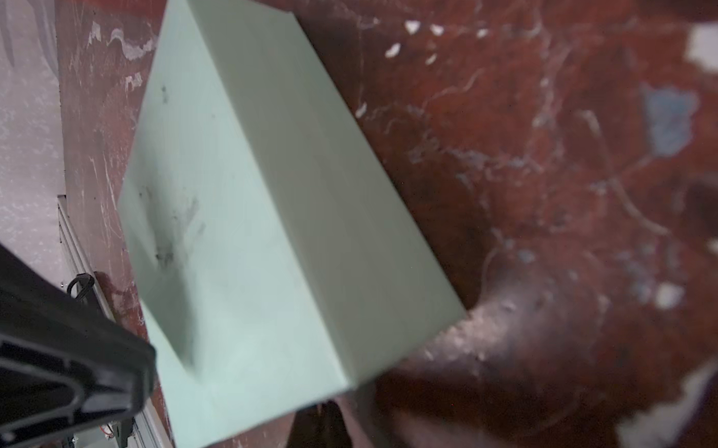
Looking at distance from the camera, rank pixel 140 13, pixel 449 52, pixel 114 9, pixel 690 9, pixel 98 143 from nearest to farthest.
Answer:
pixel 690 9 → pixel 449 52 → pixel 140 13 → pixel 114 9 → pixel 98 143

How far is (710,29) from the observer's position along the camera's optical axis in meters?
0.051

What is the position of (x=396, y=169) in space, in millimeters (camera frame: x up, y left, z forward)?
(12, -8, 83)

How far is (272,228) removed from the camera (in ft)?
0.194

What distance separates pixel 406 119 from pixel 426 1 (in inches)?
0.89

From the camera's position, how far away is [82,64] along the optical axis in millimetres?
296

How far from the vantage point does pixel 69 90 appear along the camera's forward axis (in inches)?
13.91

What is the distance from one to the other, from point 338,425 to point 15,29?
633mm

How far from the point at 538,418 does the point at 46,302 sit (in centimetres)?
10.9

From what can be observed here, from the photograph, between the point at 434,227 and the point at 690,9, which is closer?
the point at 690,9

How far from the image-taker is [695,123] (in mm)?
53

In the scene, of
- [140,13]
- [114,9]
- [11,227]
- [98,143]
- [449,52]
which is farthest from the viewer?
[11,227]

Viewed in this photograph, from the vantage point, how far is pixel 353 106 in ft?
0.293

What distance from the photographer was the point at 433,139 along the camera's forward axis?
0.252 feet

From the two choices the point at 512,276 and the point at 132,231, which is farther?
the point at 132,231

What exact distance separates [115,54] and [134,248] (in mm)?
186

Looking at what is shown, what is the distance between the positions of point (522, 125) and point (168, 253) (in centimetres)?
9.2

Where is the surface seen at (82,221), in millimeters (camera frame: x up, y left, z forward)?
(3, 330, 373)

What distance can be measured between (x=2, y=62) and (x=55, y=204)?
0.203 metres

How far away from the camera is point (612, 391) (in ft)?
0.204

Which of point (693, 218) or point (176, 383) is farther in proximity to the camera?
point (176, 383)

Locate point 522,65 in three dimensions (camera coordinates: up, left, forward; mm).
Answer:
(26, -28, 65)

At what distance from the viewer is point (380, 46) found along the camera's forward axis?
83 mm
